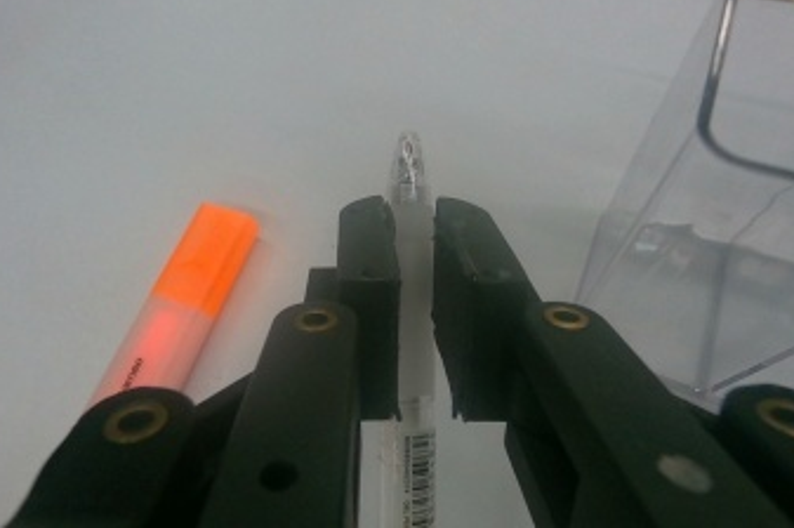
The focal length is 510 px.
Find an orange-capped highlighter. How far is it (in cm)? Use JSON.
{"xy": [154, 359], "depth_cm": 16.6}
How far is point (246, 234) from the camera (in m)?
0.19
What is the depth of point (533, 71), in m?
0.23
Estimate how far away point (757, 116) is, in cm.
20.5
